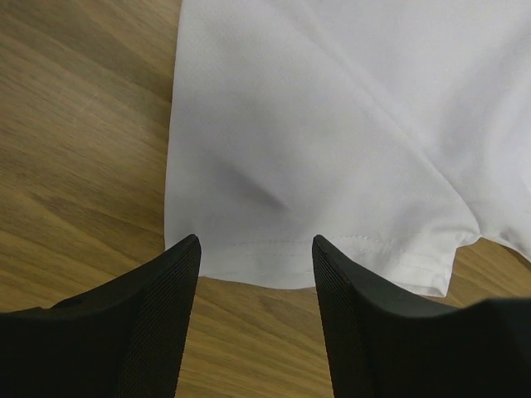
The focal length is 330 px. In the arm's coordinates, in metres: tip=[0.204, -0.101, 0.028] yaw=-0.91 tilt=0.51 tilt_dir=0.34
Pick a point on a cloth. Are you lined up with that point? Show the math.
Cloth: pixel (366, 124)
Spot straight below the gripper: (249, 226)
Offset right in the image ≈ 0.058 m
Offset up in the image ≈ 0.050 m
Image right, in the arm's axes = (cos(yaw), sin(yaw)) = (cos(-0.91), sin(-0.91)) = (0.614, -0.790)
Image up, in the arm's axes = (-sin(yaw), cos(yaw)) = (0.790, 0.614)
Move = offset right * image right + offset up * image up = 0.058 * (0.614, -0.790) + 0.050 * (0.790, 0.614) = (0.075, -0.015) m
New position = tip + move = (0.204, -0.101) + (0.075, -0.015) = (0.279, -0.116) m
Length of the move = sqrt(0.075^2 + (-0.015)^2) = 0.076 m
Lined up (within 0.02 m)? 0.076 >= 0.02, so no
